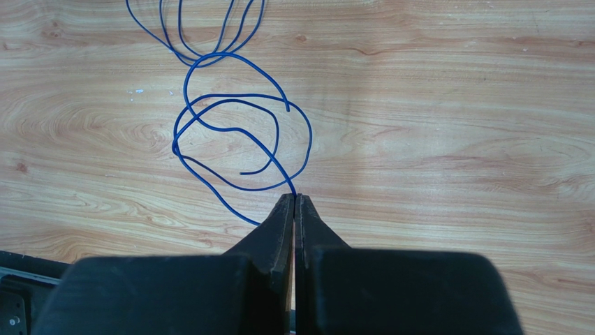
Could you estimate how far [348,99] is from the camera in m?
0.261

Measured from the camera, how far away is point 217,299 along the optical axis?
0.101ft

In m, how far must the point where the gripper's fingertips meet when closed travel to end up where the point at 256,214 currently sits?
0.156

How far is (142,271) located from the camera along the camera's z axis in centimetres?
3.3

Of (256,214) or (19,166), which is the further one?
(19,166)

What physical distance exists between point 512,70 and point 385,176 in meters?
0.125

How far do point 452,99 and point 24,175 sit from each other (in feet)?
1.581

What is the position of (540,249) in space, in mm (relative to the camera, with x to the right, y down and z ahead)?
(200, 68, 241)

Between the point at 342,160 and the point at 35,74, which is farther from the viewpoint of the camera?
the point at 35,74

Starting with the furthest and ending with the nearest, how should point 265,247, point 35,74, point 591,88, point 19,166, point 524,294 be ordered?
point 19,166 → point 35,74 → point 524,294 → point 591,88 → point 265,247

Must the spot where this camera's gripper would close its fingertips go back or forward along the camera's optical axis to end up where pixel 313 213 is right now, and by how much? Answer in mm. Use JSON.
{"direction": "back", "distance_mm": 36}

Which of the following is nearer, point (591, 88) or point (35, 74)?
point (591, 88)

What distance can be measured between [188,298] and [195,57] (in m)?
0.297

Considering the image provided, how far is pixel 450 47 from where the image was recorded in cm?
23.7

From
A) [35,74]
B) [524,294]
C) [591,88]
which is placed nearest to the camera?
[591,88]

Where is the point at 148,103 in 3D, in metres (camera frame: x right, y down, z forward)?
(-0.151, -0.064, 0.310)

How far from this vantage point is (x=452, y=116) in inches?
9.57

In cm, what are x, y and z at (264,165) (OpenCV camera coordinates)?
(-2.8, 0.0, 28.9)

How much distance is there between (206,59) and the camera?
0.288m

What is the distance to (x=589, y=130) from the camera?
0.729 ft

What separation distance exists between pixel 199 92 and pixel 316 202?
0.156 metres

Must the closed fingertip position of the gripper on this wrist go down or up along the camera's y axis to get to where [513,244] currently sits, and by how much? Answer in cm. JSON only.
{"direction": "down", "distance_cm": 4.8}

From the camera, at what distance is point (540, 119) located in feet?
0.749

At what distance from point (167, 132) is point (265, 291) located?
296mm

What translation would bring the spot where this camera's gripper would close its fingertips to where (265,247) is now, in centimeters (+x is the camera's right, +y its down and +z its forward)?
(-0.7, 0.5, -6.8)

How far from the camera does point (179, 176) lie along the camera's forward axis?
0.313 meters
